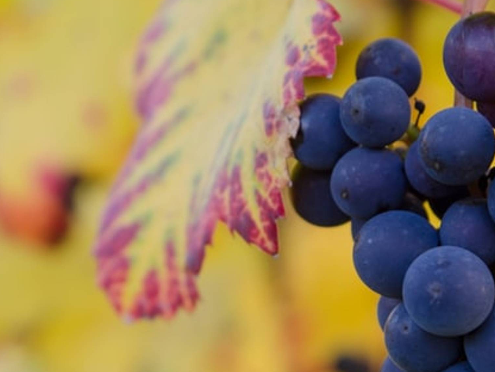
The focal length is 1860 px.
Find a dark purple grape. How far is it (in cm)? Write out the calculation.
Location: (449, 291)
Endpoints: (403, 288), (494, 294)
Size in the image = sqrt((494 - 403)**2 + (294 - 288)**2) = 91 px
Real size ~ 1.4 cm
Distance = focal length * real size / size in the image = 1860 * 1.4 / 91 = 28.6 cm
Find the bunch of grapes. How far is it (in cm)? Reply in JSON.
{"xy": [484, 254], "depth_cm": 28.8}
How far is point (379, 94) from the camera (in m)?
0.30
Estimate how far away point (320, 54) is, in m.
0.30
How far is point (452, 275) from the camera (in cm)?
27.8
